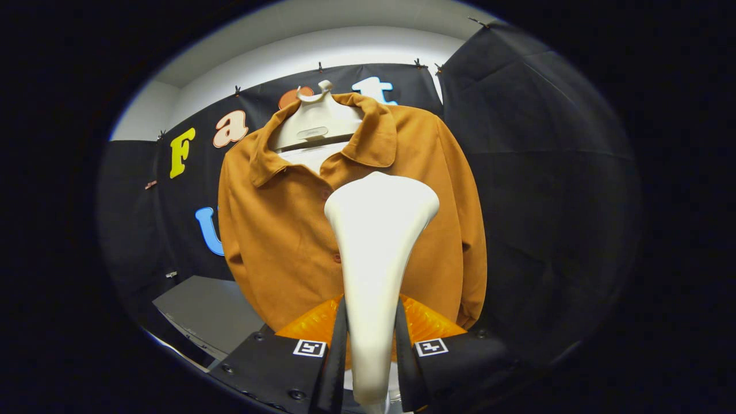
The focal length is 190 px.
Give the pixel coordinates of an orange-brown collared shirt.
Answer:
[282, 230]

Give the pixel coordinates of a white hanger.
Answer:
(315, 118)

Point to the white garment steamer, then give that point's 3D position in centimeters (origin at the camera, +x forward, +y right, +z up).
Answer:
(376, 241), at (12.0, 0.3, -2.0)

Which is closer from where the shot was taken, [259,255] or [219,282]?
[259,255]

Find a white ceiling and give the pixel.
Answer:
(314, 14)

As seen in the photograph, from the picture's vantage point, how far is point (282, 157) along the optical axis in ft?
0.811

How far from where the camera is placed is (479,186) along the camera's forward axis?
0.741 meters

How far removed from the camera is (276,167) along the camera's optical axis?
0.225 metres

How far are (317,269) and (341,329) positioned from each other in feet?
0.603

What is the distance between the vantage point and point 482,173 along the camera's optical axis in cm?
70.8

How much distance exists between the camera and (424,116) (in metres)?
0.259

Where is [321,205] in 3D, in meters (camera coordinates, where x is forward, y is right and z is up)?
(0.248, -0.069, 0.014)

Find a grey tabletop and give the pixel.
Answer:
(207,313)

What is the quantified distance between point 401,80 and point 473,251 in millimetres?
1052

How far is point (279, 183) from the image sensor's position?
0.246m

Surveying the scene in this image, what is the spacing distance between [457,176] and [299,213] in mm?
235

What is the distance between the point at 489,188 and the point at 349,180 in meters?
0.691

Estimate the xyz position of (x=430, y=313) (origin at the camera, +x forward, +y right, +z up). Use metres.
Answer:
(0.099, 0.037, -0.071)

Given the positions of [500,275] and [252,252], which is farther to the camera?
[500,275]

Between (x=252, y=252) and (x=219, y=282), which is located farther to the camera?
(x=219, y=282)

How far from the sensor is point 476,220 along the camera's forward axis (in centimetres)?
24.5

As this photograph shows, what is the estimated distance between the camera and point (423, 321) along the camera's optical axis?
9.0 cm
